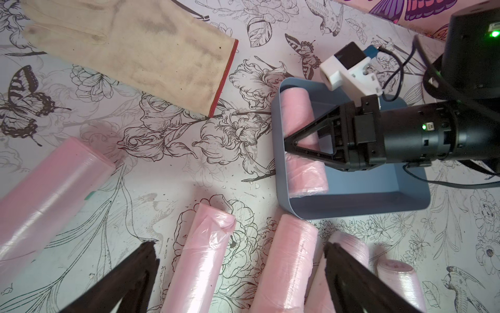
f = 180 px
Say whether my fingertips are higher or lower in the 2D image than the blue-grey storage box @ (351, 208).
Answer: Lower.
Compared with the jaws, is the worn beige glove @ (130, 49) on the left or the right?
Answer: Left.
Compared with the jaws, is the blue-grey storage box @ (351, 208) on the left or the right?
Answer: Right.
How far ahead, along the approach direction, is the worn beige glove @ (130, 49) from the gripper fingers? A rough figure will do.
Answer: Approximately 19 cm.
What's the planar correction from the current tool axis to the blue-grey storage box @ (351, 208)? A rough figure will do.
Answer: Right: 17 cm / down: 10 cm.
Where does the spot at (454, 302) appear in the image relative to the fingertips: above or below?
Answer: Below.
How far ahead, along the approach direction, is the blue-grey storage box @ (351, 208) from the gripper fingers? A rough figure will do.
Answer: Approximately 14 cm.
